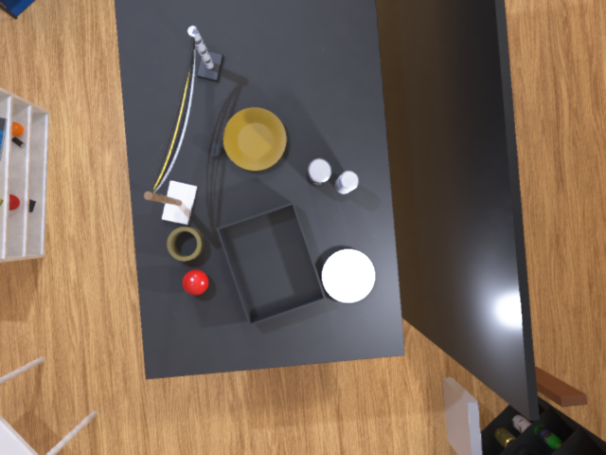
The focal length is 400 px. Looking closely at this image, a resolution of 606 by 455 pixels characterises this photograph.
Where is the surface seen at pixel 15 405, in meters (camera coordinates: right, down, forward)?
(-1.452, 0.897, 2.025)

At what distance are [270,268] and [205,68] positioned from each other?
631 mm

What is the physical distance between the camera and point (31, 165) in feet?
6.616

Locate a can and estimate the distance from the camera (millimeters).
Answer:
[318, 172], 1105 millimeters

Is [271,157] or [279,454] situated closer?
[271,157]

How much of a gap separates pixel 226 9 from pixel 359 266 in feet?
2.887

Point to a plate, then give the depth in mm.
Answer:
(347, 276), 1225 mm

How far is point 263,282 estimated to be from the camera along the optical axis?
1.219 metres

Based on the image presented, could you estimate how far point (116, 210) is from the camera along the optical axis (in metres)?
2.043

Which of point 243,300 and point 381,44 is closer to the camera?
point 243,300

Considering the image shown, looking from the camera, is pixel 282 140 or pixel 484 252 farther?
pixel 282 140

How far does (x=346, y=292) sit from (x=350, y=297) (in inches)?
0.80

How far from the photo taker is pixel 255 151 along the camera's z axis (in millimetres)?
1218

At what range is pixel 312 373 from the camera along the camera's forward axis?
81.49 inches

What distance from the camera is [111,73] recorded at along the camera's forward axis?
2.043 m

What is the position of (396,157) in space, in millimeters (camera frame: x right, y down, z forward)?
(380, -284, 1635)

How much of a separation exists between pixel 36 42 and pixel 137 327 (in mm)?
1535

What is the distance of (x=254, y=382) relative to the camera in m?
2.061

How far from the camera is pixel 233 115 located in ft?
4.003
